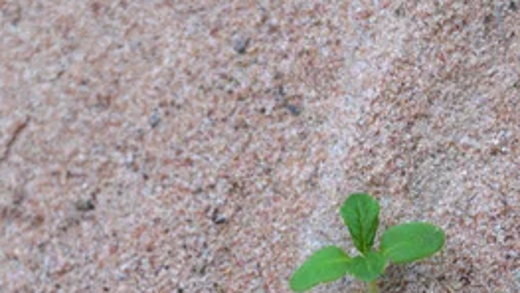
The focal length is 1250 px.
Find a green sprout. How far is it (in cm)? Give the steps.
Pixel: (368, 250)
Edges: (289, 280), (439, 228)
Span in the image = √((439 - 289)² + (280 - 228)²) = 159 px
Real span ≈ 4.0 cm
Distance from the camera = focal length × real span / span in the image = 1250 × 4.0 / 159 = 31.4 cm
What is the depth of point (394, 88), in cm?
33.6
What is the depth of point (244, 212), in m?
0.34
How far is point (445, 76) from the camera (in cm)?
33.4
